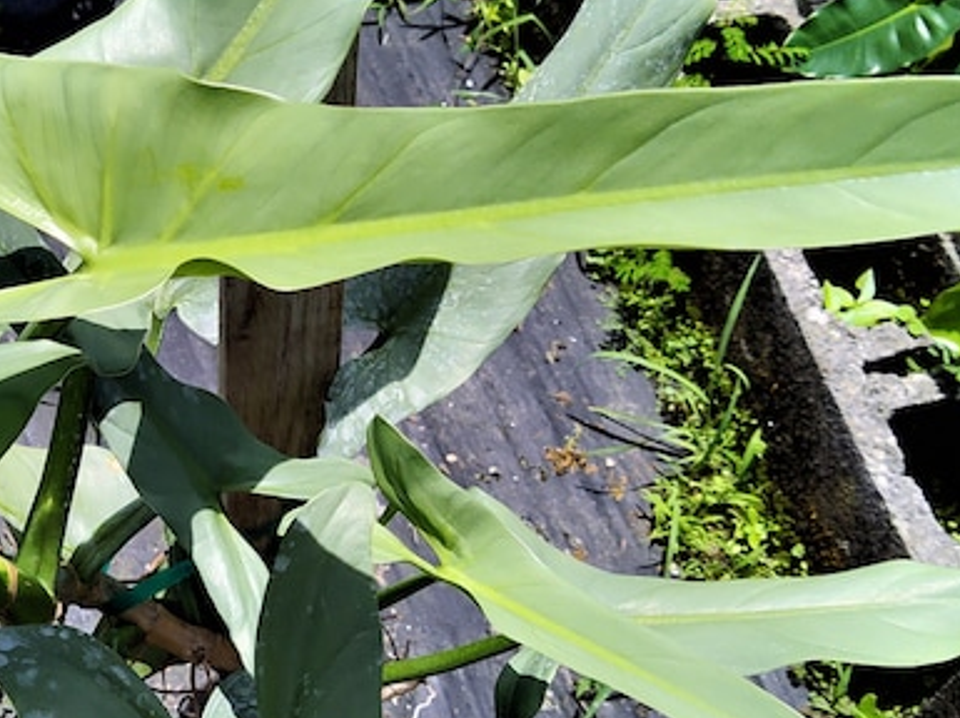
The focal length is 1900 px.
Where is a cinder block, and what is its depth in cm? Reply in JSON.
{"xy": [901, 427], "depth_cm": 132.2}
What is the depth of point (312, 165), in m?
0.555
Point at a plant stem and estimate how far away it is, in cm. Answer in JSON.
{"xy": [56, 482], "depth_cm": 78.9}
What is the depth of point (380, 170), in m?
0.546
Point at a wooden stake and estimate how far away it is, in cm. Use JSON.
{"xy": [278, 357], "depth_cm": 84.5}
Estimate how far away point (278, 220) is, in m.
0.566
